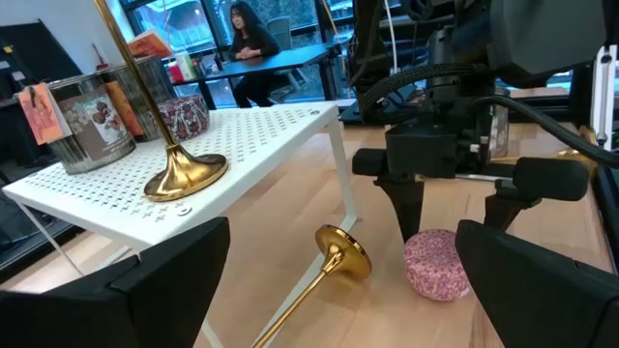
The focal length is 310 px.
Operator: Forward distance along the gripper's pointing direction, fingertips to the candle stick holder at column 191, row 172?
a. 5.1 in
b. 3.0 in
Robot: a
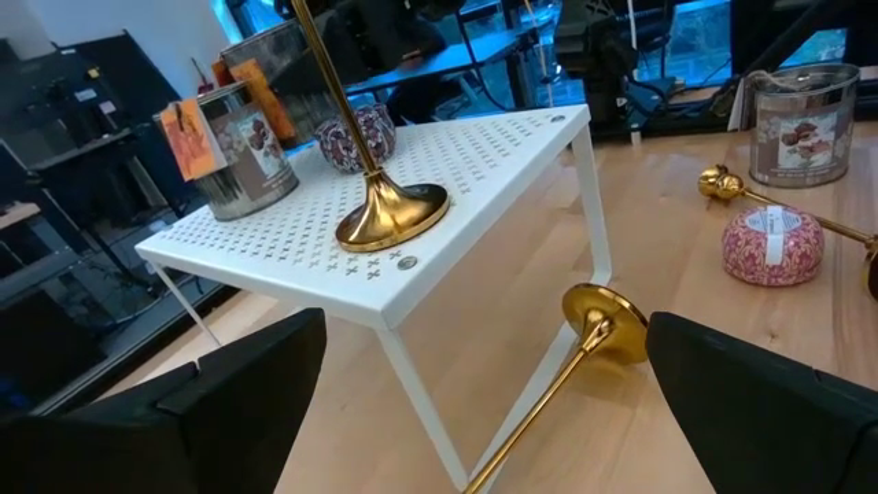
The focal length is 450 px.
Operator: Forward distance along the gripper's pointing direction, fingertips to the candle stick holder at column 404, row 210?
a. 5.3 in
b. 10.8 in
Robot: a
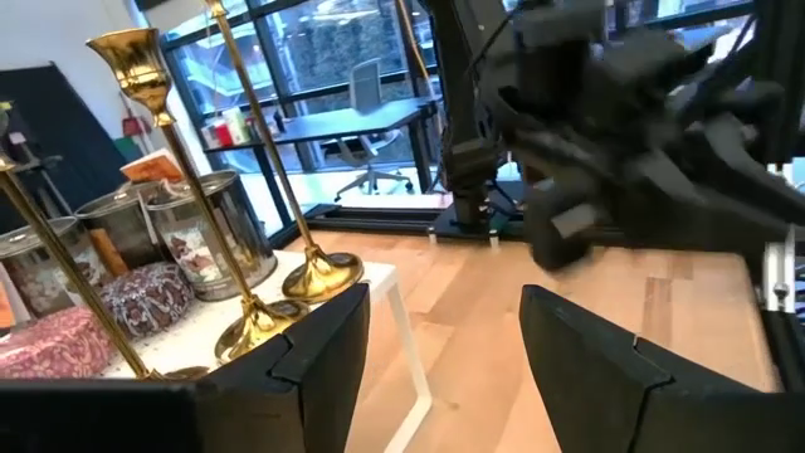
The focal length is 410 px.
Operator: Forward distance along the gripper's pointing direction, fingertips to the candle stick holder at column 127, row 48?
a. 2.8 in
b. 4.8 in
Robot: b
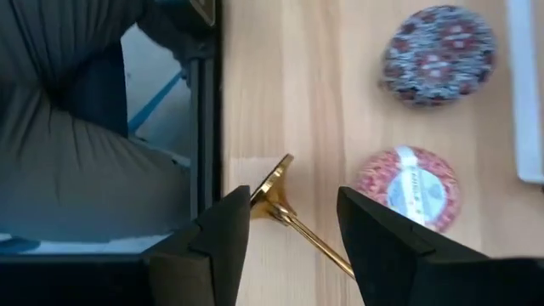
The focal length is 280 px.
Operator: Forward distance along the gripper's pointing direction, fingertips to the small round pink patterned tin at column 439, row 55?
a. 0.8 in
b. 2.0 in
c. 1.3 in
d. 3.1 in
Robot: d
